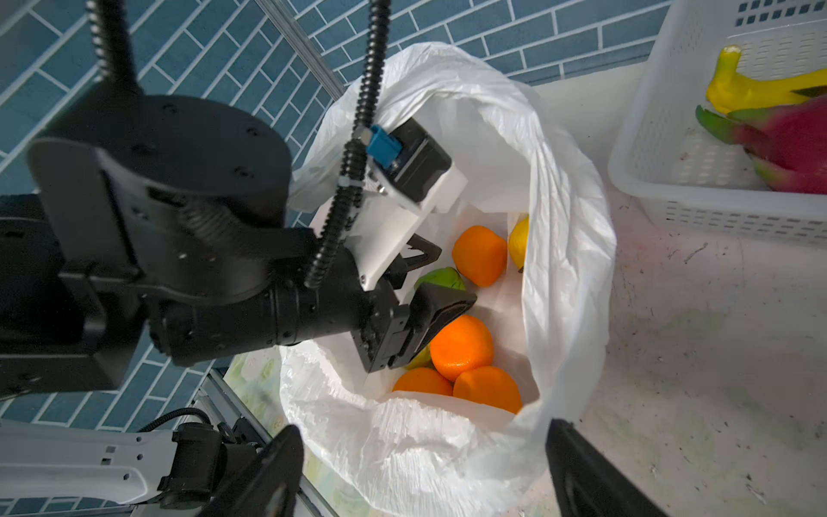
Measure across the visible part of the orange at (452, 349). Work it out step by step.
Actual span ~ 6.3 cm
Edges: (431, 359), (490, 333)
Apparent span = sqrt((490 - 431)**2 + (359 - 333)**2) = 64 px
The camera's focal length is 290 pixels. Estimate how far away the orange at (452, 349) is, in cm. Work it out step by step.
Depth = focal length * actual span / apparent span = 290 * 6.3 / 64 = 28.5 cm
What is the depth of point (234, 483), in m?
0.073
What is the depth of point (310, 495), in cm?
40.3
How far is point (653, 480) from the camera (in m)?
0.244
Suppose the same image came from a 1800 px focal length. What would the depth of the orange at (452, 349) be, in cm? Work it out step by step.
Depth = focal length * actual span / apparent span = 1800 * 6.3 / 64 = 177.2 cm
